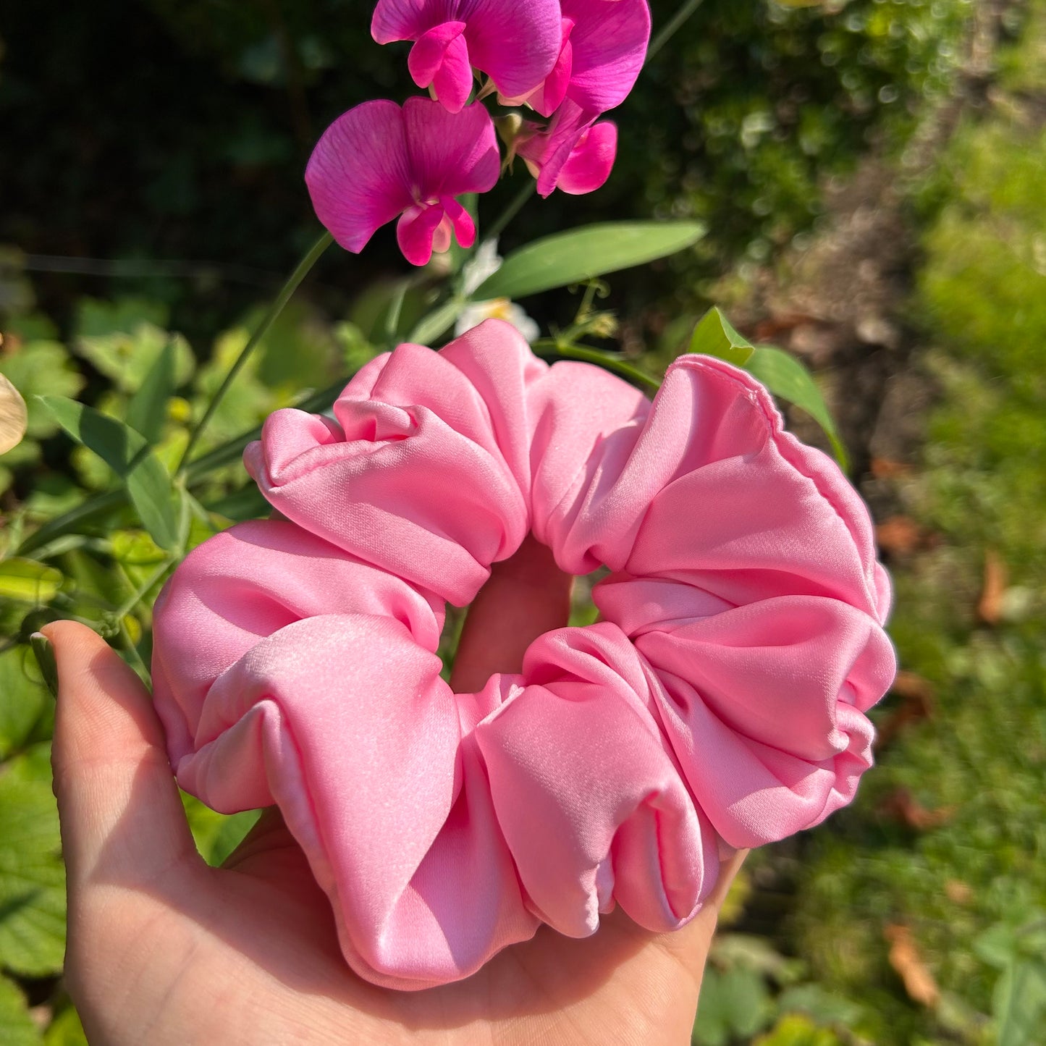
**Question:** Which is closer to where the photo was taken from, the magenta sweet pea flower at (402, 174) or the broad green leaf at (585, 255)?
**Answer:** The magenta sweet pea flower.

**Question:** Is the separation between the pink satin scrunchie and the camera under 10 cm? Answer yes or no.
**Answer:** No.

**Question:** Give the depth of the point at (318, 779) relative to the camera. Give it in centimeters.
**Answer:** 21.1 cm.

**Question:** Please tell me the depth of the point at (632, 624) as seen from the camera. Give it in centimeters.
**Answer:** 24.3 cm.

